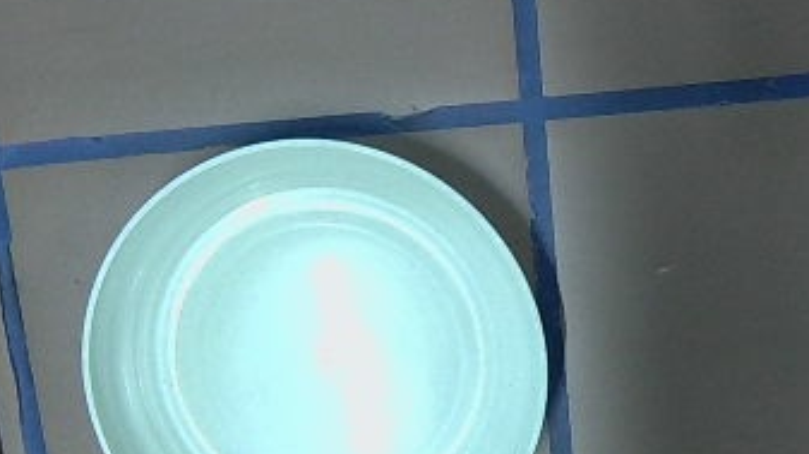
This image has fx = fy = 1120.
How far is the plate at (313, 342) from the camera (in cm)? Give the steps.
Physical size: about 19.4 cm
Opposite edges: (95, 290), (538, 434)
Apparent size = sqrt((538 - 95)^2 + (434 - 290)^2) = 466 px
Depth = focal length * physical size / apparent size = 1120 * 19.4 / 466 = 46.6 cm
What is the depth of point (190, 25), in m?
0.465
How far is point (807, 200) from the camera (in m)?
0.471
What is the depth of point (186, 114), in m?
0.473
